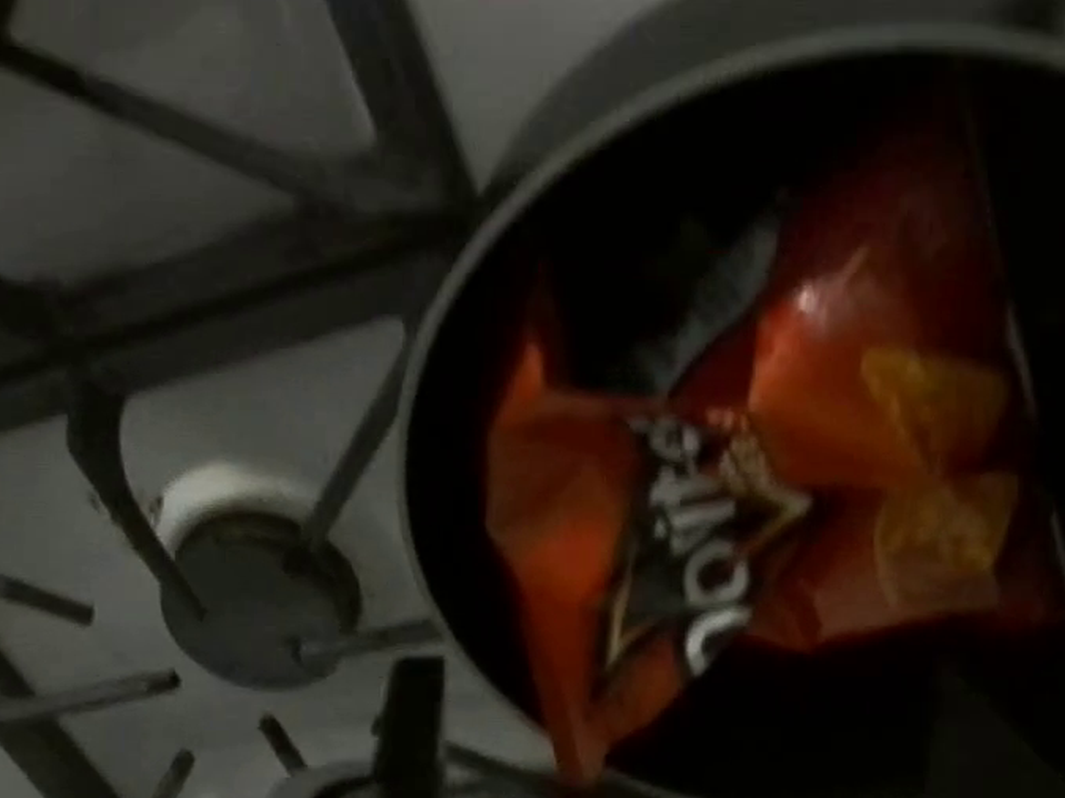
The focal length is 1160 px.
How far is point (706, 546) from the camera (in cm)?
24.2
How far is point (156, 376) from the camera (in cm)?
34.3
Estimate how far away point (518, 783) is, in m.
0.41
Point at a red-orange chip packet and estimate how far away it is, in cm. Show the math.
Pixel: (797, 510)
Opposite edges: (490, 532), (1011, 354)
Span in the image = sqrt((1011 - 490)^2 + (532 - 354)^2) = 551 px
Actual span: about 11.2 cm
Depth = focal length * actual span / span in the image = 1160 * 11.2 / 551 = 23.6 cm
